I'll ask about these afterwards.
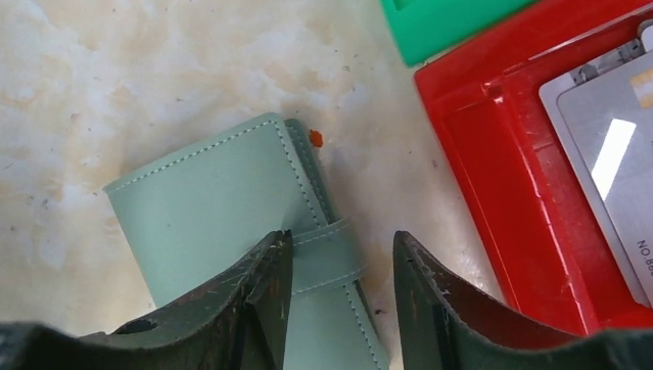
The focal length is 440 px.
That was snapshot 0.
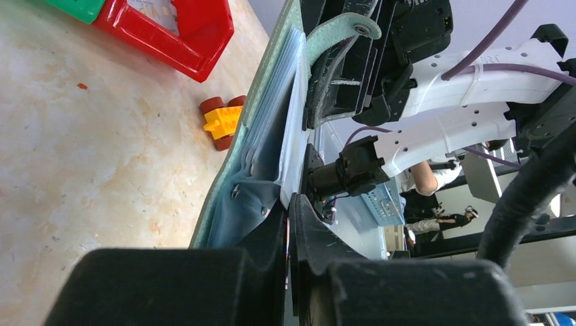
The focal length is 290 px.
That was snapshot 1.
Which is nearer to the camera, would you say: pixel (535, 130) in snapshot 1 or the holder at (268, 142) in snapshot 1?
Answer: holder at (268, 142) in snapshot 1
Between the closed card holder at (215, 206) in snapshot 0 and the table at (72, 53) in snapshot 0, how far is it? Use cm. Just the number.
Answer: 8.7
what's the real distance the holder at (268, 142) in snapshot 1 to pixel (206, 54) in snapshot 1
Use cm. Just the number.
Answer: 24.4
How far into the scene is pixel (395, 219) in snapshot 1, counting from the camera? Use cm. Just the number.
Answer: 96.3
